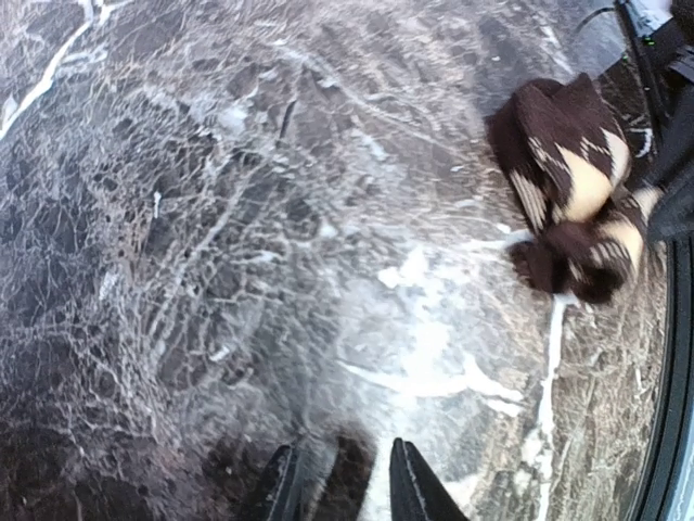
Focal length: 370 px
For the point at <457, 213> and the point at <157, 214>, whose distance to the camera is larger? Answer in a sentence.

Of the point at <457, 213> and the point at <157, 214>, the more distant from the viewpoint is the point at <457, 213>.

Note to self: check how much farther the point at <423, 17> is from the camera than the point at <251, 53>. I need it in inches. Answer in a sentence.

The point at <423, 17> sits deeper in the scene than the point at <251, 53>, by 1.2 inches.

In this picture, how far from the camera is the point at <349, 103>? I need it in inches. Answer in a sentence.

From the lens, the point at <349, 103> is about 5.2 inches away.

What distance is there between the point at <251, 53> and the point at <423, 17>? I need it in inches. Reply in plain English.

Straight-line distance, the point at <251, 53> to the point at <423, 17>: 3.7 inches.

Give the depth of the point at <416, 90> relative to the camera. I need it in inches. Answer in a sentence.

The point at <416, 90> has a depth from the camera of 5.6 inches.

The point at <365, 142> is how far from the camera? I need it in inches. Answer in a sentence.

The point at <365, 142> has a depth from the camera of 5.1 inches.

